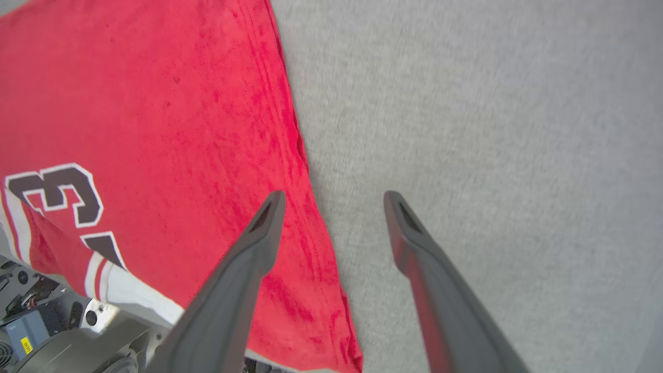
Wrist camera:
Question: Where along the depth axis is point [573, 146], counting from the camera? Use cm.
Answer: 16.4cm

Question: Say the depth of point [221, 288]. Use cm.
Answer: 6.7cm

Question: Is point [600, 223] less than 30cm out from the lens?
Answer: yes

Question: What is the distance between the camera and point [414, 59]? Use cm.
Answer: 16.6cm

